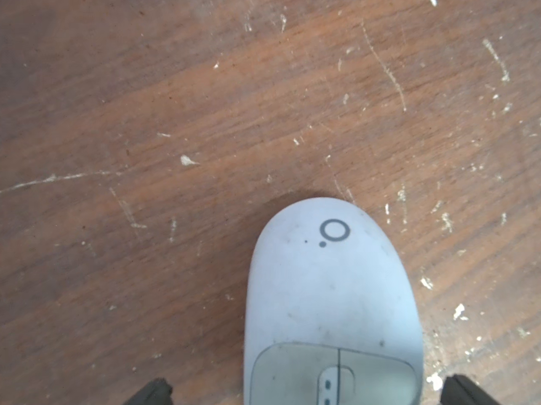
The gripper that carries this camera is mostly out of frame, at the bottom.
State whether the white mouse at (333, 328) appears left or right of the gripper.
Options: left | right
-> right
